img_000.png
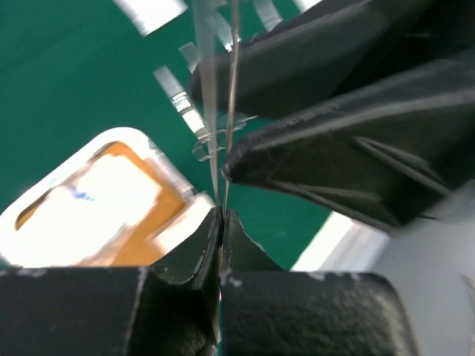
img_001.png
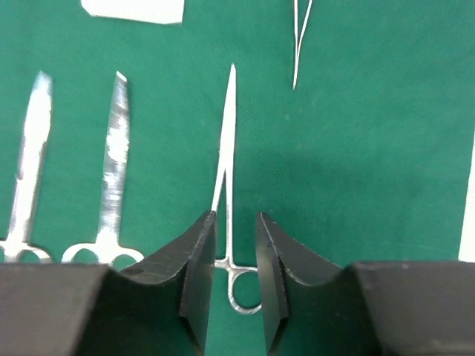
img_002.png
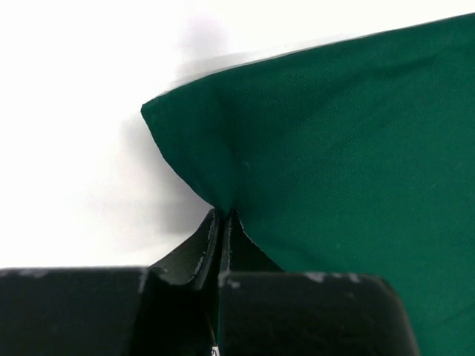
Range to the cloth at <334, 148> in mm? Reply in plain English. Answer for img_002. Its depth is about 145 mm.
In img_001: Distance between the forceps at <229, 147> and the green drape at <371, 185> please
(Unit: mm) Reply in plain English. They're about 100 mm apart.
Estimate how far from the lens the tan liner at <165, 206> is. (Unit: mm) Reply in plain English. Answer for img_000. It's 376 mm away.
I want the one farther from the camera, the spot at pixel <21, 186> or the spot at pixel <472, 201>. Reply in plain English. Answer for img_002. My answer is the spot at pixel <472, 201>.
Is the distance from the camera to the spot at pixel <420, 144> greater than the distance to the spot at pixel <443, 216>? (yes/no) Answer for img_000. no
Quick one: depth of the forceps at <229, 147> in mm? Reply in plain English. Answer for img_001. 193 mm from the camera.
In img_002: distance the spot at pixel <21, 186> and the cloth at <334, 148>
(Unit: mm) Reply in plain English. It comes to 154 mm.
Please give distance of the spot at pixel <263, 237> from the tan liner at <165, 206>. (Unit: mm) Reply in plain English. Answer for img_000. It's about 152 mm.
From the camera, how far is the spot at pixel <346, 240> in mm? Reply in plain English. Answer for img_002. Roughly 166 mm from the viewpoint.
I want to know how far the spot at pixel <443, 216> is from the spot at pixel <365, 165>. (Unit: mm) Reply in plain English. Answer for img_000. About 664 mm.
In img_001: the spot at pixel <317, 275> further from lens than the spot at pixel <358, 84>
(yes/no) no
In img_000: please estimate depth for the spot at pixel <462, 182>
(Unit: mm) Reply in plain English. Looks like 95 mm.
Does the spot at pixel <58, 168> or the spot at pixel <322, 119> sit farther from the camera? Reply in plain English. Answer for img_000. The spot at pixel <58, 168> is further.
